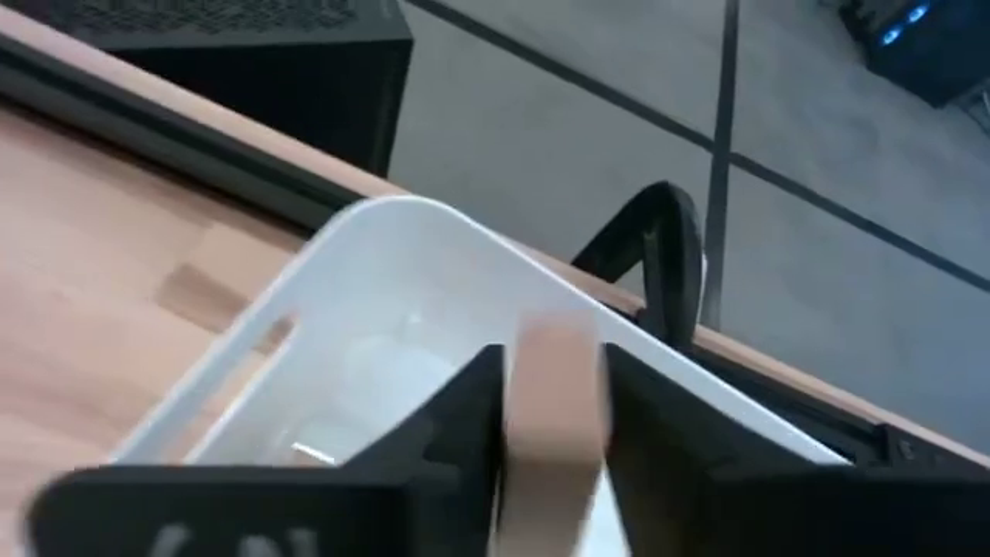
Prompt: What is the separation between the fingertips and the plain wood block, in inches? It may not be in the frame, in which case answer "unknown".
Response: 1.0

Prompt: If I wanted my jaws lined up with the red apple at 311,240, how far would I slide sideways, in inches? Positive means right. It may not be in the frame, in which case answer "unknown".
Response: unknown

